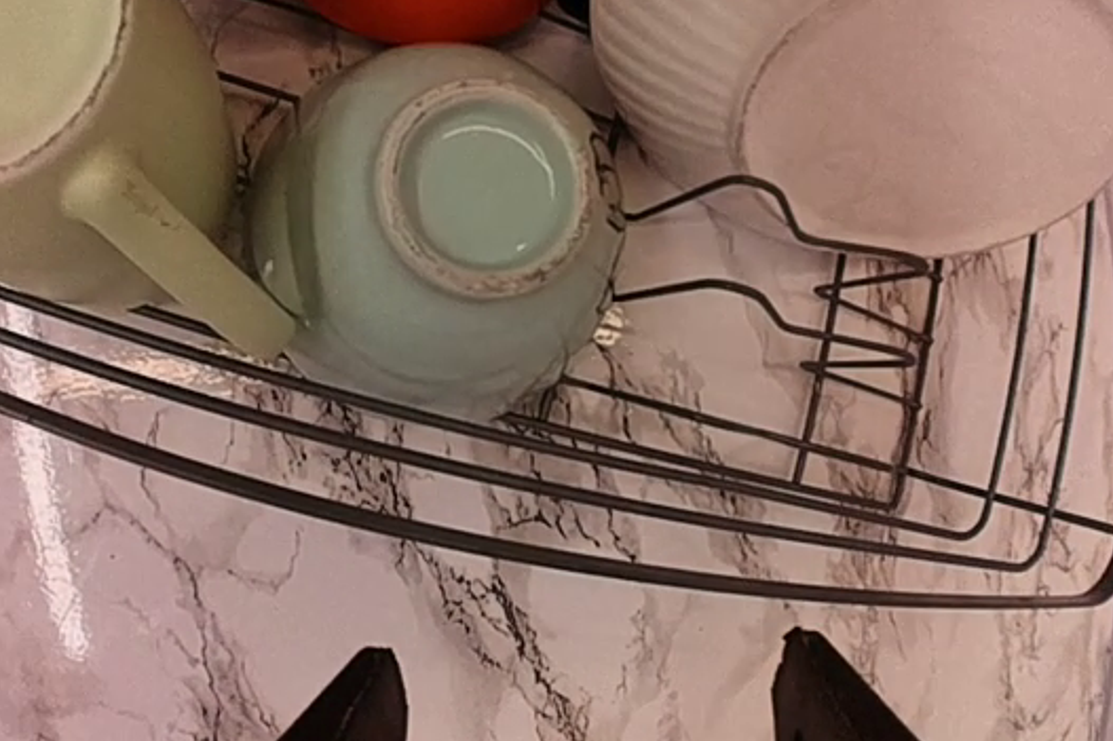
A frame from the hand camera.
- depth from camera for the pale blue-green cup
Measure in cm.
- ~16.5 cm
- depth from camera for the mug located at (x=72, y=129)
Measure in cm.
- ~9.7 cm
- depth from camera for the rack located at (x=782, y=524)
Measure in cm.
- ~27.8 cm
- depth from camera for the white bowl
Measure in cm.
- ~14.5 cm
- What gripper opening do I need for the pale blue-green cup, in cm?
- ~10.1 cm
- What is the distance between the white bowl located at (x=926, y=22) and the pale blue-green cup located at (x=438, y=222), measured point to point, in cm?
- ~12.3 cm
